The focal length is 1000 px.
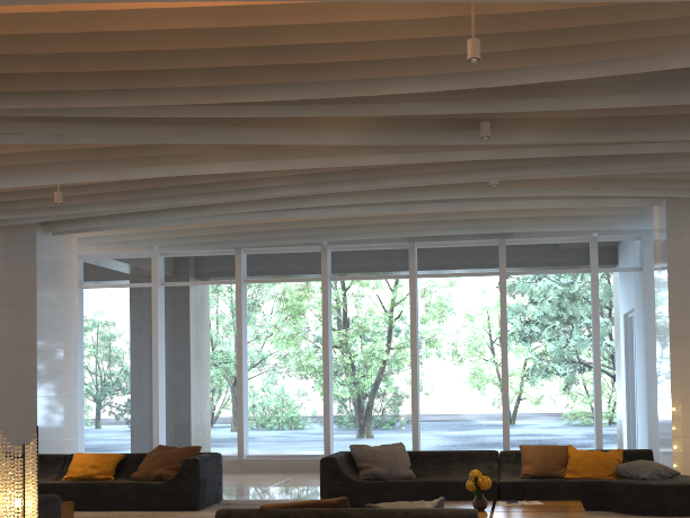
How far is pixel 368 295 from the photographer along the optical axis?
617 inches

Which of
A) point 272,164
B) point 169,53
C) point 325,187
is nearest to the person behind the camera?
point 169,53

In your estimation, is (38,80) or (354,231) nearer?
(38,80)

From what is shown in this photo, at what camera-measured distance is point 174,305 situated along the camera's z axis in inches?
639

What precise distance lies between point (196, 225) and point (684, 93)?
900cm

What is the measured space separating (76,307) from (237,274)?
2499 millimetres

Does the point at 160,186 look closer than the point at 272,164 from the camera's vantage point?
No

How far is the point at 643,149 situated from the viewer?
9509mm

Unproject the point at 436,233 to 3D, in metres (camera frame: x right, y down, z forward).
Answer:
(1.35, -0.38, 14.72)

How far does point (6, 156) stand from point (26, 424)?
15.0ft

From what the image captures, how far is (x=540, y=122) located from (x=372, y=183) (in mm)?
2547

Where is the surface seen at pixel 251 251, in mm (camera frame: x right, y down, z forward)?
(-1472, -116, 16026)

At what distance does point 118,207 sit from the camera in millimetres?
12250

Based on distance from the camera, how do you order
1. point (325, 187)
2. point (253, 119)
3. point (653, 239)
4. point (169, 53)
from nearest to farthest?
point (169, 53), point (253, 119), point (325, 187), point (653, 239)

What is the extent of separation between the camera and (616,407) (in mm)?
14806

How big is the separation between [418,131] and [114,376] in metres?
9.04

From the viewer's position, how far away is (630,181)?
11.6 metres

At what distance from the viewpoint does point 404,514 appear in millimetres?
6055

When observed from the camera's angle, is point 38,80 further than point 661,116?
No

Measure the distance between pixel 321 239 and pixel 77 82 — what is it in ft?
25.6

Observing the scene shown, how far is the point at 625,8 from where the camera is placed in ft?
22.2

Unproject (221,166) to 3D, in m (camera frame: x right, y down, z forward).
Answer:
(-1.24, -0.92, 10.24)

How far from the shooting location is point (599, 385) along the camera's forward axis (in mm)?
14675
